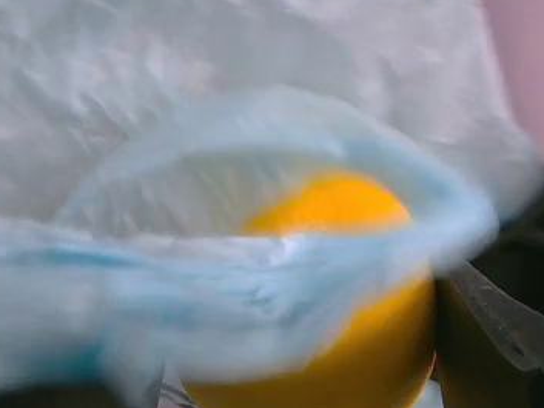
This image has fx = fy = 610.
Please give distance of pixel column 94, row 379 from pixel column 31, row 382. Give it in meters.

It comes to 0.02 meters.

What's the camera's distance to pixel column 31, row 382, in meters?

About 0.08 meters from the camera.

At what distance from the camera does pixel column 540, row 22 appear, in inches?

It's 24 inches away.

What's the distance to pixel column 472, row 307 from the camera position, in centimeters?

It's about 11 centimeters away.

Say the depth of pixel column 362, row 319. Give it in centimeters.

Approximately 11 centimeters.

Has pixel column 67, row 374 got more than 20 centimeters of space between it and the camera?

Nope.

